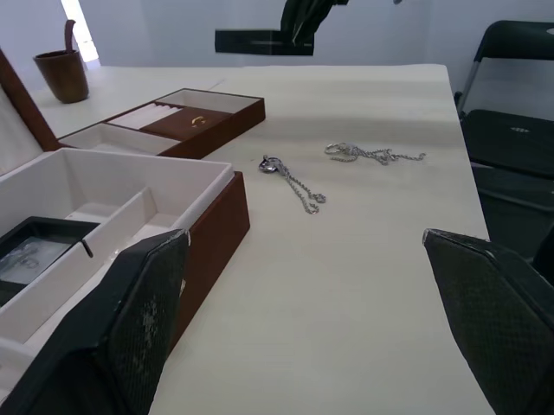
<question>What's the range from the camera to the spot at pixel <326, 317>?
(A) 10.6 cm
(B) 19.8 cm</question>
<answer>(B) 19.8 cm</answer>
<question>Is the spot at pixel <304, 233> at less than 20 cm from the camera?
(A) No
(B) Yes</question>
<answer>(A) No</answer>
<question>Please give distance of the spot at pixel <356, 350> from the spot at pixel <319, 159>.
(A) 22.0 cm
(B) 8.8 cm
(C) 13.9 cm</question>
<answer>(A) 22.0 cm</answer>
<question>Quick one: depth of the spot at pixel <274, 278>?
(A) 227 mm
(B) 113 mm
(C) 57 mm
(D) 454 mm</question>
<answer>(A) 227 mm</answer>
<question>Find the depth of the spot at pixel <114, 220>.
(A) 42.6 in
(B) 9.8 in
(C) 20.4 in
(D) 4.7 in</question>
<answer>(B) 9.8 in</answer>
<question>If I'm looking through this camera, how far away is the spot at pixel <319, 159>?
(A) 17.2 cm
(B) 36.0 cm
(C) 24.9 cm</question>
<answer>(B) 36.0 cm</answer>
